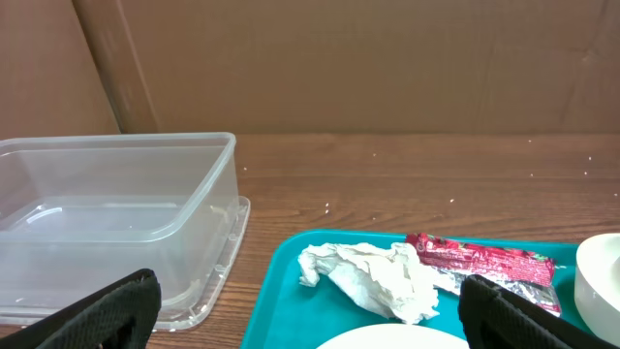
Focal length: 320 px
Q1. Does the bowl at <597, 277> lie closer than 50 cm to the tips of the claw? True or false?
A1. true

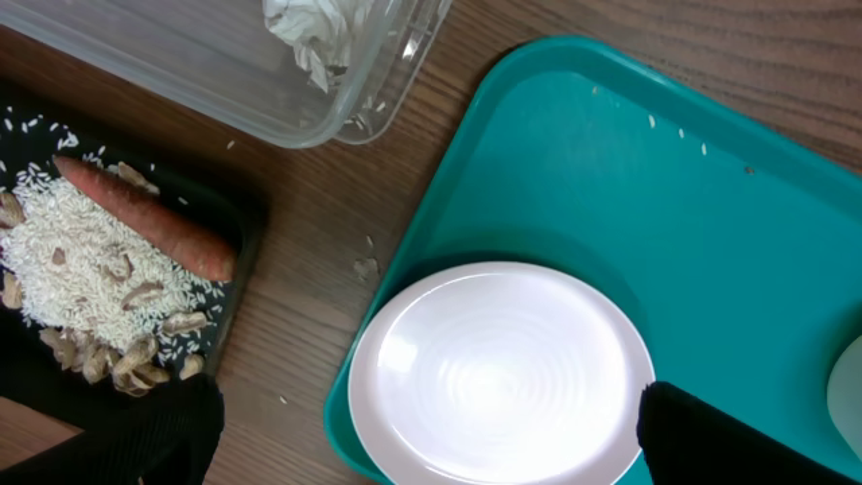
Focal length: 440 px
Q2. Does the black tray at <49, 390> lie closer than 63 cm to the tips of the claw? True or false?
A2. true

